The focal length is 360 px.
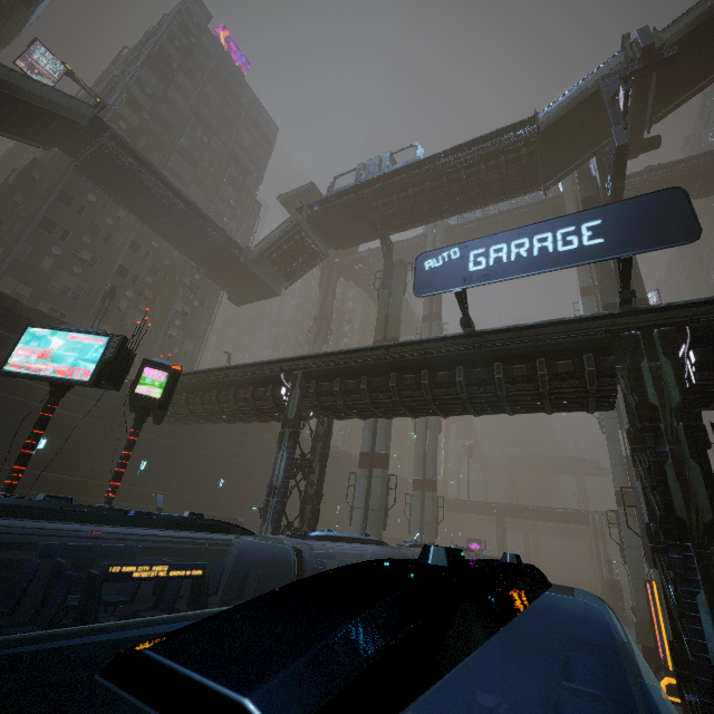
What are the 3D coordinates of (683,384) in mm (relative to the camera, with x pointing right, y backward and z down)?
(9269, -10141, 776)

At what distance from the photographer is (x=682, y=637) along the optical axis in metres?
8.69

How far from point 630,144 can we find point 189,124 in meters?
43.2

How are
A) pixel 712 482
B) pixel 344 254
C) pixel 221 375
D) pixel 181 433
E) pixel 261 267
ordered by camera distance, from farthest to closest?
1. pixel 344 254
2. pixel 261 267
3. pixel 181 433
4. pixel 221 375
5. pixel 712 482

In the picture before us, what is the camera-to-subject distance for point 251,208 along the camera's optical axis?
50.6 metres

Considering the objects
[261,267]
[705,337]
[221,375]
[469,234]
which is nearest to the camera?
[705,337]

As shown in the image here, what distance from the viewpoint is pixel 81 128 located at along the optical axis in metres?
24.1

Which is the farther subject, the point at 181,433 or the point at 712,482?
the point at 181,433

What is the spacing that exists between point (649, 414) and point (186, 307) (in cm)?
3928

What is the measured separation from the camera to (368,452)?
2486cm

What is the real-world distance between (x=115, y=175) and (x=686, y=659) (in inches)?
1485

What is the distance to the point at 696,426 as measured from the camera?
9.59 metres

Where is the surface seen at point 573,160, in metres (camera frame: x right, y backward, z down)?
(15.35, -25.25, -13.93)

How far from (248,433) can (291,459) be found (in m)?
16.5

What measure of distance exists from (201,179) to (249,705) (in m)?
51.8

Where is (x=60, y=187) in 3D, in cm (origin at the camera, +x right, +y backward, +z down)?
(-2398, -2891, -1369)

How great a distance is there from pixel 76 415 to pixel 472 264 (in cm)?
2223

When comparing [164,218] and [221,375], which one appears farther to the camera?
[164,218]

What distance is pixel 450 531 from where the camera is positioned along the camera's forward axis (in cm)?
7662

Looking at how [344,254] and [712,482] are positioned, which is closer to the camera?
[712,482]

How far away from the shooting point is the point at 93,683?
264 inches

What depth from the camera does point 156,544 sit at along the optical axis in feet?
75.9

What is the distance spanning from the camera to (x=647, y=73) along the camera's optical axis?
2003cm
